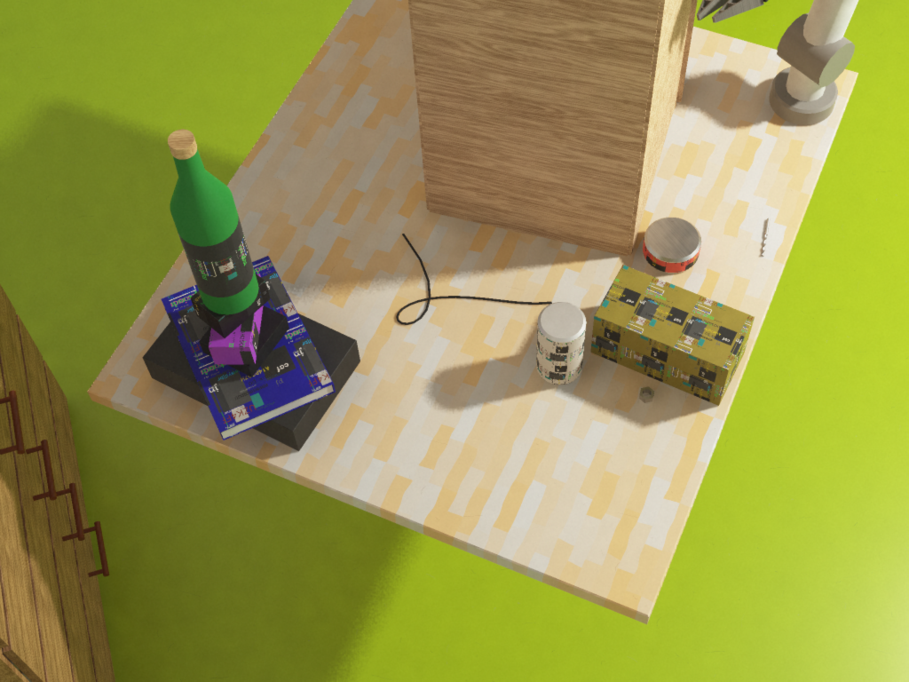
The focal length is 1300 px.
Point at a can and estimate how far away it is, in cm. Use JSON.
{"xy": [560, 343], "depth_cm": 176.1}
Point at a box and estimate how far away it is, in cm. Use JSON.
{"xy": [670, 334], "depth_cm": 178.4}
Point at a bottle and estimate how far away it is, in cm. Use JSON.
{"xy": [210, 231], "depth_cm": 155.2}
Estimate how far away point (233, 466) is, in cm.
252.2
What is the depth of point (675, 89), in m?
2.061
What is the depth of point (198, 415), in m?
1.856
